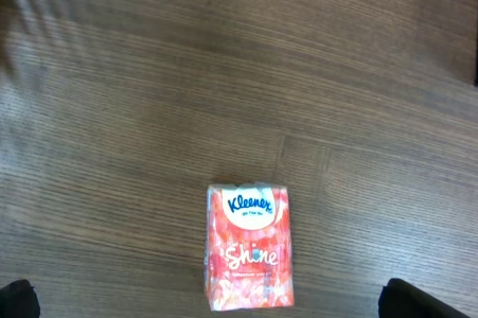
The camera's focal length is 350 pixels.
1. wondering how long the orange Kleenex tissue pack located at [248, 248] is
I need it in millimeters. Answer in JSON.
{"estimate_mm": 74}
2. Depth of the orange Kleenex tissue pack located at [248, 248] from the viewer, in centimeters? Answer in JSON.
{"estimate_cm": 20.6}
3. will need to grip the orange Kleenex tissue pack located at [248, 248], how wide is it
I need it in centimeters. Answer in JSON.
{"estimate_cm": 5.1}
